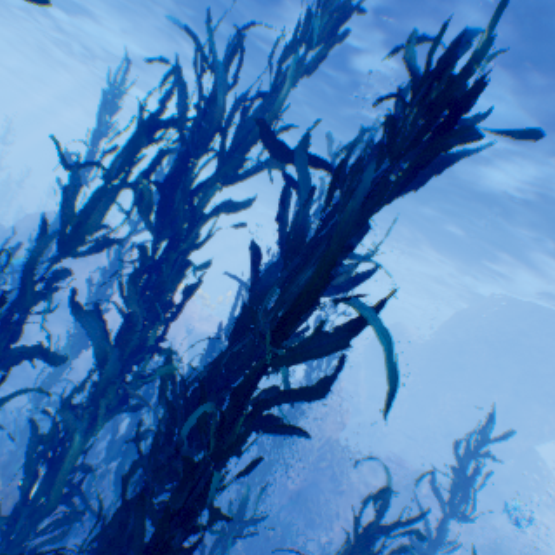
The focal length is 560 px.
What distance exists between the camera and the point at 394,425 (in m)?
31.3

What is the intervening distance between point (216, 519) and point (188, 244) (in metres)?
3.24

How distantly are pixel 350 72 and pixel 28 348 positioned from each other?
44.4ft

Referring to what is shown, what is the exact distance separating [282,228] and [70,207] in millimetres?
2089

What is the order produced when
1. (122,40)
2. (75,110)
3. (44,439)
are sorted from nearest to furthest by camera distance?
(44,439) < (122,40) < (75,110)

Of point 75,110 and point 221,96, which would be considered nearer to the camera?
point 221,96

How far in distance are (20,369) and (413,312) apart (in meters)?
59.3

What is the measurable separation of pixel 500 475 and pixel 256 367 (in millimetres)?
31489

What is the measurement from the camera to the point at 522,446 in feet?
98.5

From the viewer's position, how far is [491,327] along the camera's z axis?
106 ft

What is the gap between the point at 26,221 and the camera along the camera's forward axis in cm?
1972

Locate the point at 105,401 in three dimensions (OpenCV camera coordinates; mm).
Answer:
(-1687, 1226, 5344)

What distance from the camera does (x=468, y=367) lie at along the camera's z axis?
3287cm

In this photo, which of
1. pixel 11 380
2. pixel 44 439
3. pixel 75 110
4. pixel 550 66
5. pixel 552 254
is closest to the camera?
pixel 44 439

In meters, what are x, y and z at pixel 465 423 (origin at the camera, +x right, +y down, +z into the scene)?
(10.89, 8.61, 31.87)

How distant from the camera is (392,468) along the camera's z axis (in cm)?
1806

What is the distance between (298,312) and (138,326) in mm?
2999

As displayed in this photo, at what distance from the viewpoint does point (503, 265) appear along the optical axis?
27215mm

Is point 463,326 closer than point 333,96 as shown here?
No

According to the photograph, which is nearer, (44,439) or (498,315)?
(44,439)

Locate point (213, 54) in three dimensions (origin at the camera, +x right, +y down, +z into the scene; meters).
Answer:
(-0.61, -2.07, 5.42)

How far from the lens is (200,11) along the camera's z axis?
17.6m

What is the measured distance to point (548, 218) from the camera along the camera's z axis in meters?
18.7
